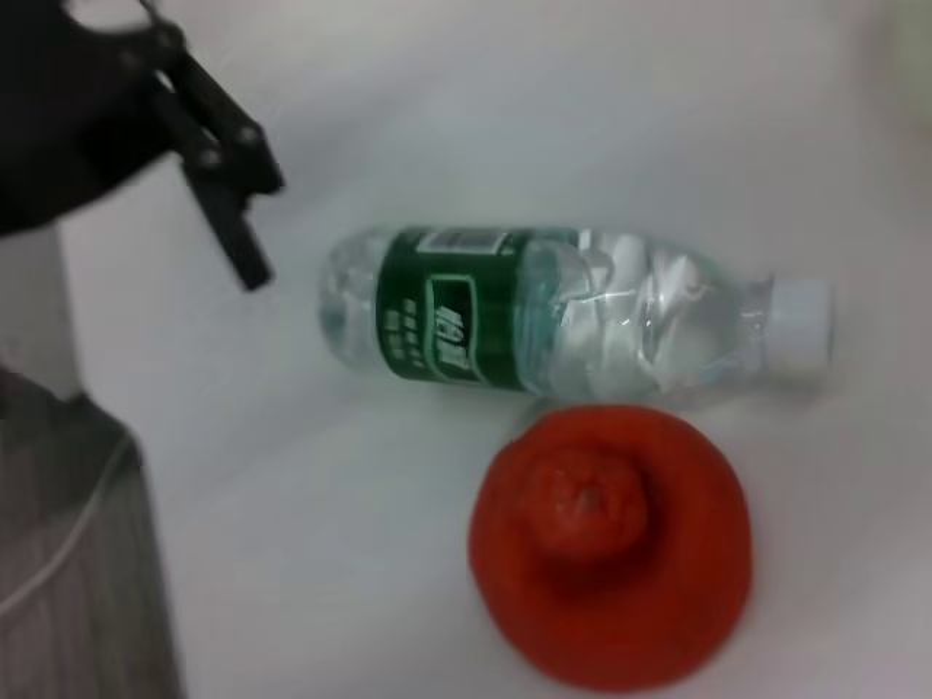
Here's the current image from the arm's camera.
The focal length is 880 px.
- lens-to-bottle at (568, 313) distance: 281 mm
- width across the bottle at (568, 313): 58 mm
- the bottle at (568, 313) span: 176 mm
